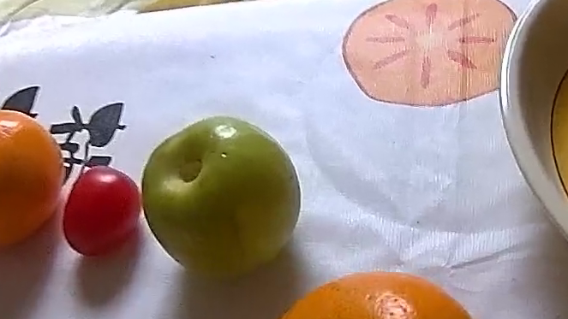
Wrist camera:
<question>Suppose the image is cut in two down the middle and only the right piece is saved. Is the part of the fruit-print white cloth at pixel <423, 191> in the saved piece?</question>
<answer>yes</answer>
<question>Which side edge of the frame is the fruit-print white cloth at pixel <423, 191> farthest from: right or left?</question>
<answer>left</answer>
